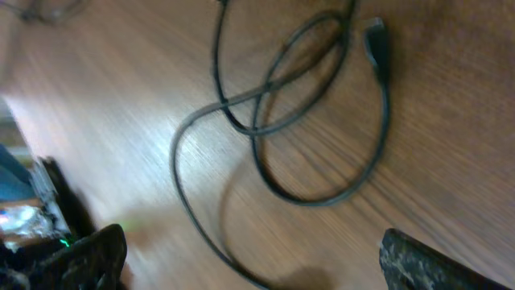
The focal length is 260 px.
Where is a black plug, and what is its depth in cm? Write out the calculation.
Pixel: (376, 32)
Endpoints: (375, 18), (378, 80)
Span in pixels = √((378 − 375)² + (80 − 18)²) = 62 px
Real span ≈ 4.5 cm
Depth = focal length × real span ÷ span in pixels = 260 × 4.5 ÷ 62 = 18.9 cm
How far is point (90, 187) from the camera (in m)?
0.425
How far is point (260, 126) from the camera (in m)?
0.242
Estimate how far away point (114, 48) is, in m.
0.380
